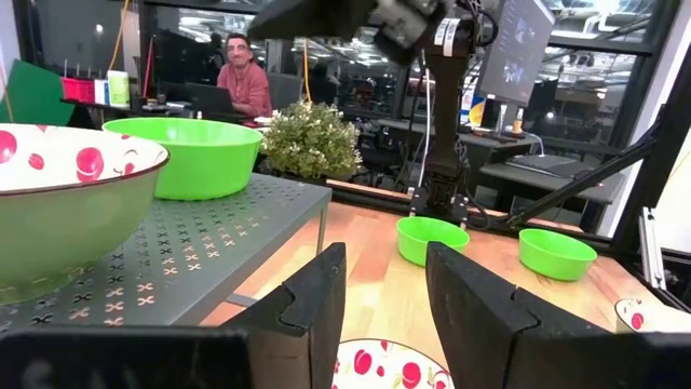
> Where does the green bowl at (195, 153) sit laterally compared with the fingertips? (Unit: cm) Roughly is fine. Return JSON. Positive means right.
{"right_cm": -13}
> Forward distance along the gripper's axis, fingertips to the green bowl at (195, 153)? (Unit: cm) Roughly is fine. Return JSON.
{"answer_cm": 17}
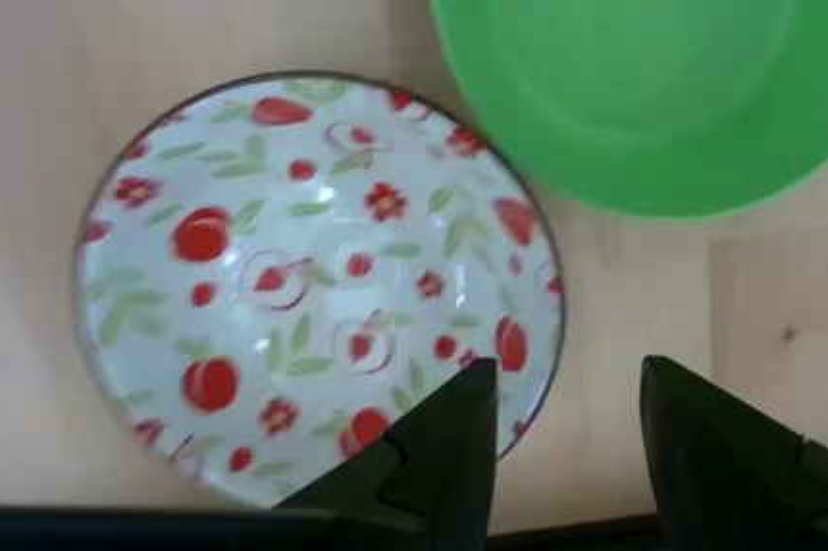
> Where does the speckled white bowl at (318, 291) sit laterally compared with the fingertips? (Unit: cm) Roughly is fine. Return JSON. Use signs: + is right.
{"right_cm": -6}
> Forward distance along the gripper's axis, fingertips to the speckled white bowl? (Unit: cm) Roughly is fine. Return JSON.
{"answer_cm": 8}
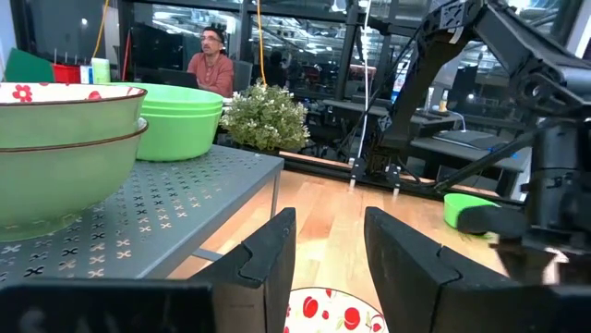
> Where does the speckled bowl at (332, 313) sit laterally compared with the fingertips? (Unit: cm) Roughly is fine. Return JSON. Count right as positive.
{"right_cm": 2}
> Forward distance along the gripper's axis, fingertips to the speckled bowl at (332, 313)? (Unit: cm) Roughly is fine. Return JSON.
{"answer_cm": 10}
